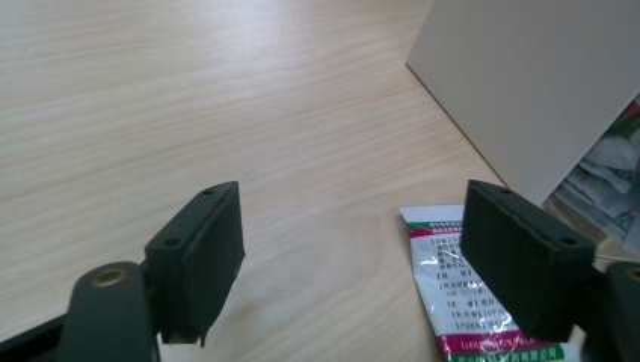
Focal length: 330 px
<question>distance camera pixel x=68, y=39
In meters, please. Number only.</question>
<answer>0.184</answer>
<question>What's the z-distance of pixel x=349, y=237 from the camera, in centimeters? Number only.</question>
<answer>15.4</answer>
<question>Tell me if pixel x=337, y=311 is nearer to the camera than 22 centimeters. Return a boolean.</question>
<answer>true</answer>
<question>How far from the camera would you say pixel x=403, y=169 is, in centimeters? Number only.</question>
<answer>18.0</answer>
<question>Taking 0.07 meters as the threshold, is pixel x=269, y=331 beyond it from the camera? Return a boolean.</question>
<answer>true</answer>
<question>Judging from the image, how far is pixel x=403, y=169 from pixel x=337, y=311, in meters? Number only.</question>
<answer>0.084</answer>
